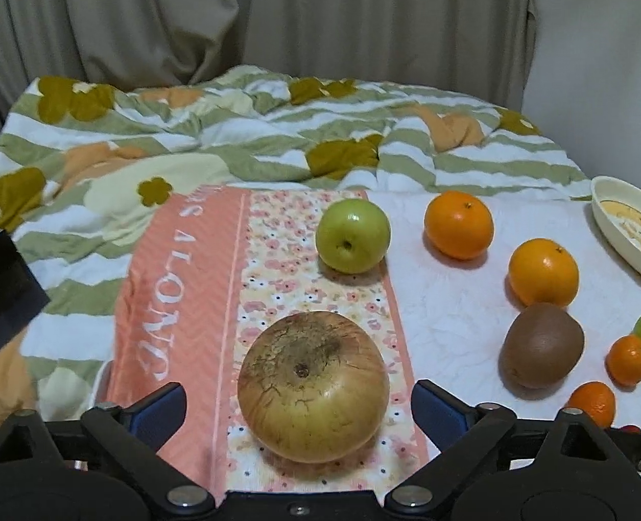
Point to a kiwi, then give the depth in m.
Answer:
(542, 345), 0.199 m

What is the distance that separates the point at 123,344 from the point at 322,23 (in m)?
1.362

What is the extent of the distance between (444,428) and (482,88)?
163.3 cm

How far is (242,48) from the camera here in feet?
3.947

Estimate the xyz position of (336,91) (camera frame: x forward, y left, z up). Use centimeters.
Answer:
(112.2, -5.4, 53.2)

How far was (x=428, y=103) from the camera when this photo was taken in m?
1.097

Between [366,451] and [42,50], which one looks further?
[42,50]

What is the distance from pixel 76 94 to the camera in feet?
2.600

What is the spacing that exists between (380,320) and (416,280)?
49 mm

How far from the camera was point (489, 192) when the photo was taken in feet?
2.396

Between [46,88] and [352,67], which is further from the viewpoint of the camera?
[352,67]

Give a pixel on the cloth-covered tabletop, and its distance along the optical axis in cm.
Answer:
[444,312], 25.8 cm

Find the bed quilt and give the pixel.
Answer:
(209,148)

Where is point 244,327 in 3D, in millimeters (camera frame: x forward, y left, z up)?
(242, 49, -43)

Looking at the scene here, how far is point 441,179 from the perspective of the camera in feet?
2.555

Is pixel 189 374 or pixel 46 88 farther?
pixel 46 88

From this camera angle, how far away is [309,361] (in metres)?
0.159

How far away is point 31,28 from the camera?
88.2 cm

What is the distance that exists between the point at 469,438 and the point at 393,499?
32mm

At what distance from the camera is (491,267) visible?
0.967ft
